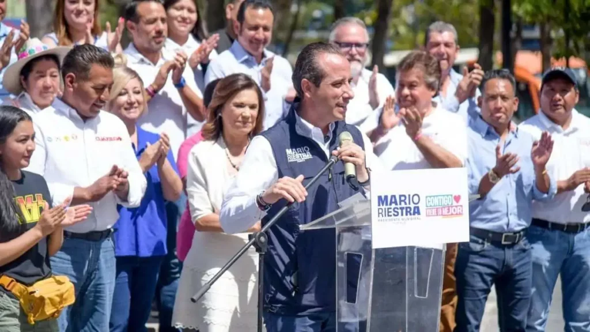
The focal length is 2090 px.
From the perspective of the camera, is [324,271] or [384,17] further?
[384,17]

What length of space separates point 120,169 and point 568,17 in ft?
21.2

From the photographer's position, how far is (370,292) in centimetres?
959

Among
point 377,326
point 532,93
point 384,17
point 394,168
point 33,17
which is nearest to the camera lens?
point 377,326

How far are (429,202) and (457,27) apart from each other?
165 feet

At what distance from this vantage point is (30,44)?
15109mm

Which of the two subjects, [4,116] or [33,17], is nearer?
[4,116]

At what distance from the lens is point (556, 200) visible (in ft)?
49.4

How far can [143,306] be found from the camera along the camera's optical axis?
14.0 meters

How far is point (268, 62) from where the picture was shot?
1614 centimetres

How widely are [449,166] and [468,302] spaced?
1.15 meters

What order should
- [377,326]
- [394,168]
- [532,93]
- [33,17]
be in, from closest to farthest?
1. [377,326]
2. [394,168]
3. [33,17]
4. [532,93]

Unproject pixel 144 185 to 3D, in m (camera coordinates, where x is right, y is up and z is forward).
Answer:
(-0.93, -0.12, 13.01)

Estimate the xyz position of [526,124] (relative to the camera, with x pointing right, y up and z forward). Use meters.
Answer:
(1.73, 0.31, 15.66)

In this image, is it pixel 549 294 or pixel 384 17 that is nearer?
pixel 549 294

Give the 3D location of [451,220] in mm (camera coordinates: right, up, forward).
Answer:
(732, -255, 9789)

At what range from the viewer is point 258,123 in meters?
13.4

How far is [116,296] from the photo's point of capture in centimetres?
1345

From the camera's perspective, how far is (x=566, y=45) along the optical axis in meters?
17.9

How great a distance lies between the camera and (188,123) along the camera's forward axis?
625 inches

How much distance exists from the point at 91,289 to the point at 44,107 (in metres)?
1.48

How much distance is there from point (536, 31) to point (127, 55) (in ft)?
179

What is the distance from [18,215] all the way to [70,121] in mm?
1530
